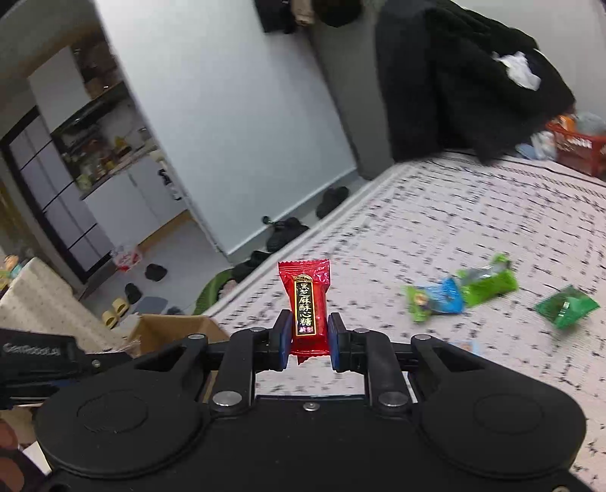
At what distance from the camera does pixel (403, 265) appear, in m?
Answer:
Looks like 0.350 meters.
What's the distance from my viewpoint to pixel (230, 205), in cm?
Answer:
About 131.8 centimeters from the camera.
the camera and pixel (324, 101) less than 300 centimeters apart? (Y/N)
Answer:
Y
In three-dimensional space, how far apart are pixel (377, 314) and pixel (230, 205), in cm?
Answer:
Just about 114.4 centimeters.
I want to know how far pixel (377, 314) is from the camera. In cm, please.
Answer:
Maybe 31.2 centimeters.
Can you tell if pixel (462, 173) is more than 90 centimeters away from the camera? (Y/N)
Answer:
N
